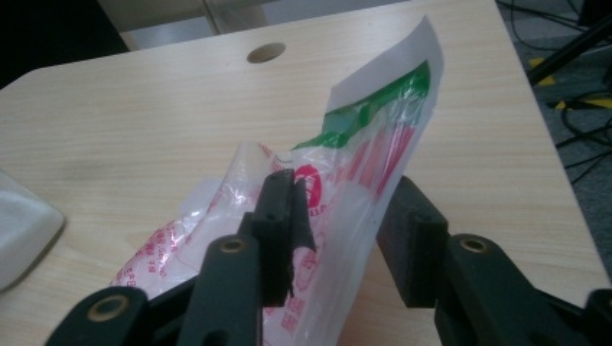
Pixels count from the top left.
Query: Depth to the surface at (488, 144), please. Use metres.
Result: 0.198 m.
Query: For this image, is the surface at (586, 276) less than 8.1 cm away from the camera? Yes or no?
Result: No.
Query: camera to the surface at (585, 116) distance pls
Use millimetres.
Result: 1065 mm.
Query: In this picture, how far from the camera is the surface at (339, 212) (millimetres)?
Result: 87 mm.
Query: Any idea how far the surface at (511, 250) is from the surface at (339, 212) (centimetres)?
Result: 11.4 cm.
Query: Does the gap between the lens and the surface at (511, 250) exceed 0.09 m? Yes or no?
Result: Yes.
